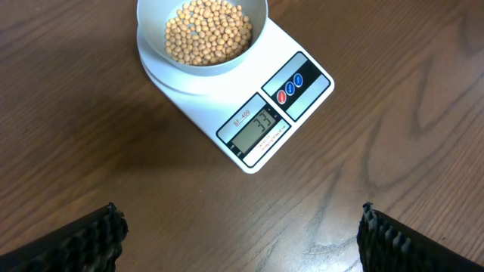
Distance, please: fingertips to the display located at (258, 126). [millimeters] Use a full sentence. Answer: Right now, the display located at (258, 126) is 182 mm from the gripper tips.
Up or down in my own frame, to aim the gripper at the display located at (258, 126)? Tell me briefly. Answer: Go down.
